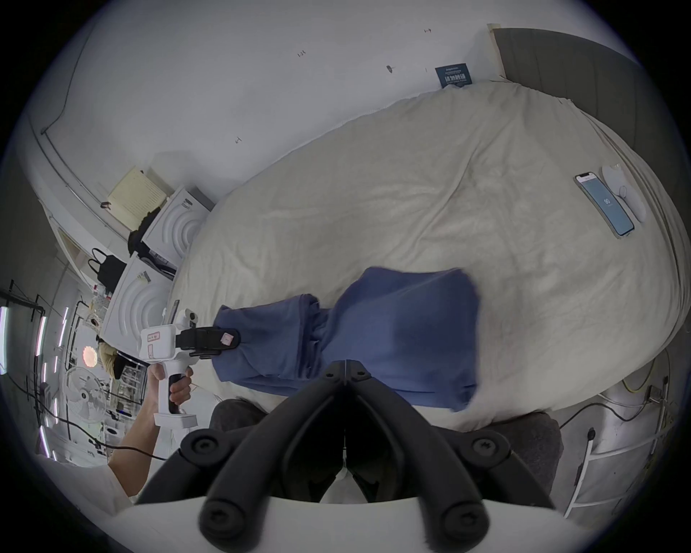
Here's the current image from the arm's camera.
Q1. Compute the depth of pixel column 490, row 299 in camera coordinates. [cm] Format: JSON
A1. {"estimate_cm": 21.1}

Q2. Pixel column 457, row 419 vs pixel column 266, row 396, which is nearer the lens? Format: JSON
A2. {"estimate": "pixel column 457, row 419"}

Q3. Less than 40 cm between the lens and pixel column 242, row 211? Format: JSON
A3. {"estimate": false}

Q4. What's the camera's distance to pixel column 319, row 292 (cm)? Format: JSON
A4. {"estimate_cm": 34.6}

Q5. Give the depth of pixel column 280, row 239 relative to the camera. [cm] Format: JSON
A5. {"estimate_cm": 49.0}

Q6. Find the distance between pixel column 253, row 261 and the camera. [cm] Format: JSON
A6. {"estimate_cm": 50.8}

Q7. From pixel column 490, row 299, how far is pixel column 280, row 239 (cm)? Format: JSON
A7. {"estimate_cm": 45.6}

